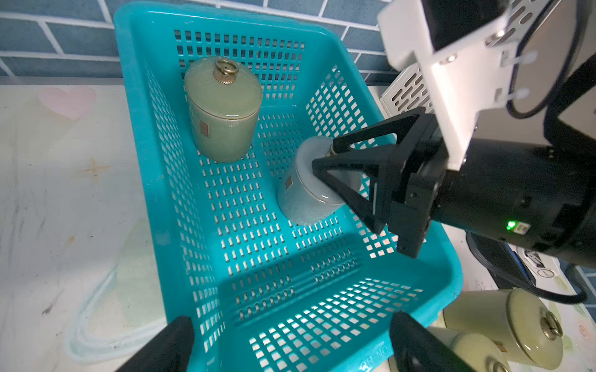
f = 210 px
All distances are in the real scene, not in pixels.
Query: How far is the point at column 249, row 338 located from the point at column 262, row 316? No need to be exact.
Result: about 1 inch
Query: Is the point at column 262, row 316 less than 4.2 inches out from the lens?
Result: no
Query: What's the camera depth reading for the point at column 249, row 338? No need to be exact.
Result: about 8 inches
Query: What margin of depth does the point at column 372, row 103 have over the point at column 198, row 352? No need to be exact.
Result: about 5 inches
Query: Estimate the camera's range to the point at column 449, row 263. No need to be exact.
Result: about 8 inches
